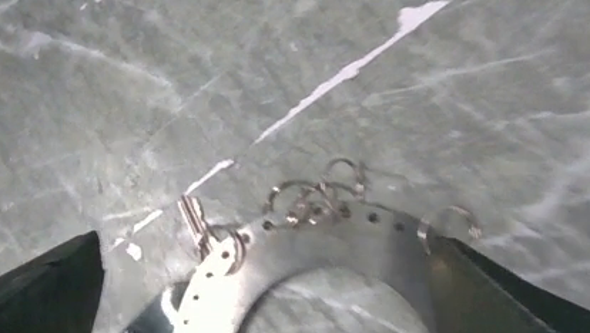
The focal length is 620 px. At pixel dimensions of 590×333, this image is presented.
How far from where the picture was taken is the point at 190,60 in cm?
28.9

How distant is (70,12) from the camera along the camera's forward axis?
311 mm

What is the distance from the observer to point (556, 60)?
0.804ft

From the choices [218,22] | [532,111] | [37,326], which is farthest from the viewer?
[218,22]

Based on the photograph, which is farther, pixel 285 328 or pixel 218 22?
pixel 218 22

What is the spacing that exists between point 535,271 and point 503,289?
0.492 feet

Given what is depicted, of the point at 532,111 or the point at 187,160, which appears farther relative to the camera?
the point at 187,160

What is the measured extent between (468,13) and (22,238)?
0.768 ft

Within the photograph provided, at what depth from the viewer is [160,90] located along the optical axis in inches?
11.48

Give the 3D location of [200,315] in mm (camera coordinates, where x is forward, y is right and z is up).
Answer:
(272, -42, -66)

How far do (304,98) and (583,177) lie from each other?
117 millimetres

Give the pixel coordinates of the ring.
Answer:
(217, 319)

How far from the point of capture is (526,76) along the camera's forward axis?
248 millimetres

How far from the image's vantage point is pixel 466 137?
25.1 centimetres

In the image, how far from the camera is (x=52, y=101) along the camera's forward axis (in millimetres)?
308

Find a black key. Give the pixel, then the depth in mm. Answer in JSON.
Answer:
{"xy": [146, 329], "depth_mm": 280}

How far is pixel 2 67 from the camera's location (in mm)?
319

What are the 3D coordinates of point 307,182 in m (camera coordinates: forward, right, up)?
(0.267, 0.005, -0.007)

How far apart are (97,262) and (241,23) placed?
16.4cm
